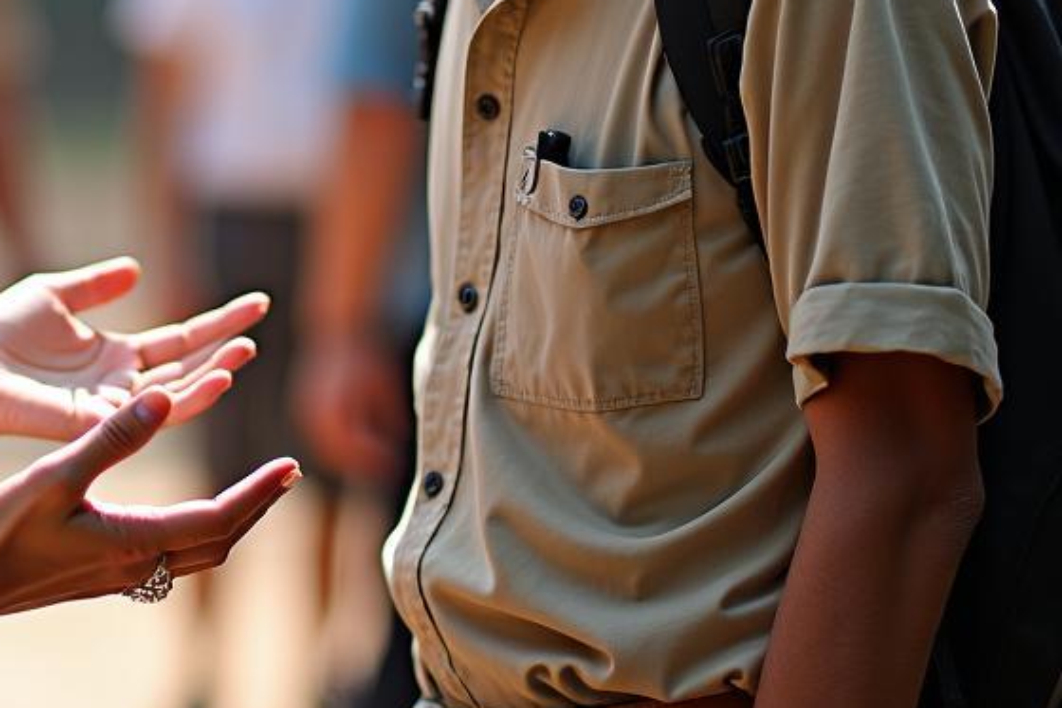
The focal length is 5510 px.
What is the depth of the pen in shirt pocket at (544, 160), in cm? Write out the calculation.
Opposite edges: (549, 128), (537, 194)
True size ≈ 5.8 cm
Apparent size = √((549 - 537)² + (194 - 128)²) = 67 px
Distance from the camera = focal length × true size / apparent size = 5510 × 5.8 / 67 = 477.0 cm
